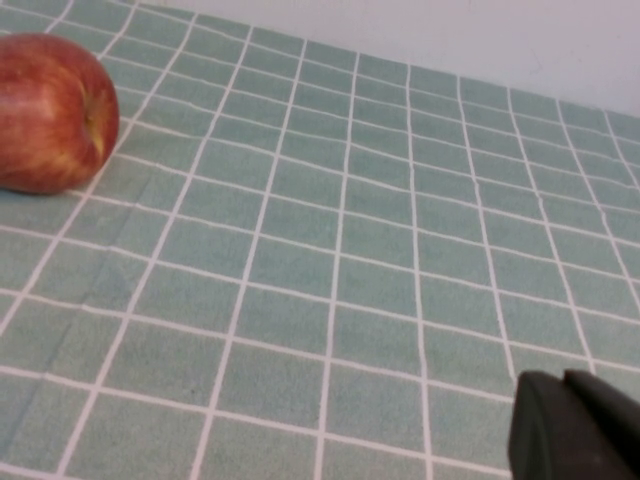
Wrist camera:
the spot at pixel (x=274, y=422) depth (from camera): 280 millimetres.
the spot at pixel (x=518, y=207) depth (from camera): 443 millimetres.
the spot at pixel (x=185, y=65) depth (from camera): 474 millimetres.
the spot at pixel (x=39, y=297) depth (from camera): 295 millimetres.
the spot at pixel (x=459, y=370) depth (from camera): 325 millimetres.
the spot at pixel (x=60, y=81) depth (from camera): 303 millimetres.
